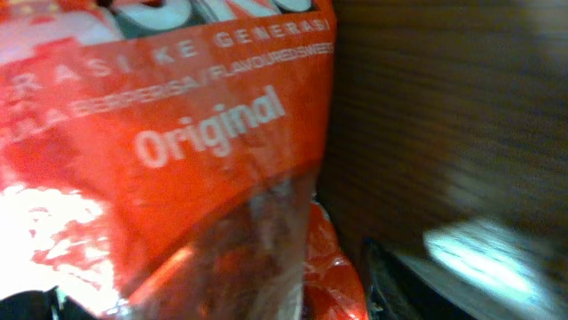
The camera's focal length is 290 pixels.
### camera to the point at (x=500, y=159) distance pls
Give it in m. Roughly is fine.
0.07m

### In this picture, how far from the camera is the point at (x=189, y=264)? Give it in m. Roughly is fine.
0.07m

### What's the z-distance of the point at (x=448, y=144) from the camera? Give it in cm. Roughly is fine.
7cm

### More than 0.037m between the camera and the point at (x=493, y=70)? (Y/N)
Y

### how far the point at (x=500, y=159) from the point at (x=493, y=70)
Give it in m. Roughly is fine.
0.02m

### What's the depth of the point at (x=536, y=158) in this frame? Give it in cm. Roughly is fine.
6cm

